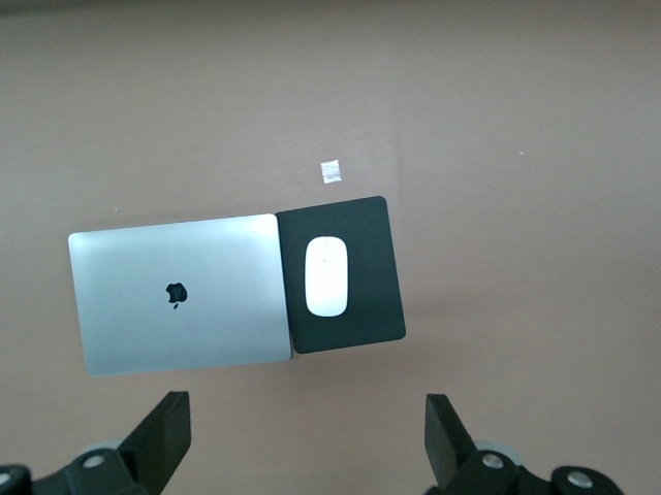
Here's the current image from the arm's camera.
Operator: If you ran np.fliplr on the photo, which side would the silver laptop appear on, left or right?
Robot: right
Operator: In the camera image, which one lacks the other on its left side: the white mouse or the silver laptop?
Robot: the silver laptop
